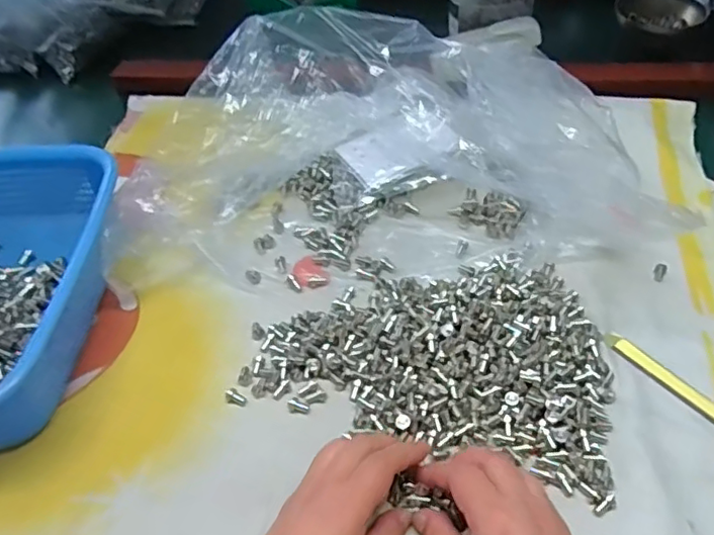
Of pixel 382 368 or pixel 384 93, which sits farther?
pixel 384 93

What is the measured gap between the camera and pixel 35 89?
0.846 meters

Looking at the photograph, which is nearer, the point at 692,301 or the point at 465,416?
the point at 465,416

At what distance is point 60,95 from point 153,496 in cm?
64.5

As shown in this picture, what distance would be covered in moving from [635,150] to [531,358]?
0.930 feet

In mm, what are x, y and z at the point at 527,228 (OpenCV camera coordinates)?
(154, -35, 525)

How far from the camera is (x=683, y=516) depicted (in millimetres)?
350

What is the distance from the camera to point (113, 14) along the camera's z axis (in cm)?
86.5

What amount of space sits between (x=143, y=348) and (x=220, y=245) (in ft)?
0.373

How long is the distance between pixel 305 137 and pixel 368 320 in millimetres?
223

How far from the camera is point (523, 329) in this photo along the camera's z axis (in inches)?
17.56

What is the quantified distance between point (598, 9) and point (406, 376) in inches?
27.10

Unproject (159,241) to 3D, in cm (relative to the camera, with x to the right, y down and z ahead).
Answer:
(-16.5, -2.1, 52.4)

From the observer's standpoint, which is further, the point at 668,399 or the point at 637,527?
the point at 668,399

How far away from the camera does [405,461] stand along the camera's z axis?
35.6cm

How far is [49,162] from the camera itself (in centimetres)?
63.6

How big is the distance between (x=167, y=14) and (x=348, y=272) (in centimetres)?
56.3

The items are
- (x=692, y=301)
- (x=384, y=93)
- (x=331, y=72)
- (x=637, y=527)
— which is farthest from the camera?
(x=331, y=72)

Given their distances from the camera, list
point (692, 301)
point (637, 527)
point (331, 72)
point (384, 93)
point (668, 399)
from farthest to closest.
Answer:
point (331, 72)
point (384, 93)
point (692, 301)
point (668, 399)
point (637, 527)

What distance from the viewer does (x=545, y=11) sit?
3.128 feet

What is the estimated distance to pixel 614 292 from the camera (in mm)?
482

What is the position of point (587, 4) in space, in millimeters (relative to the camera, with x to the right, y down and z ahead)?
(337, -381, 866)

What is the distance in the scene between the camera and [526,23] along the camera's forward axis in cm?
66.5
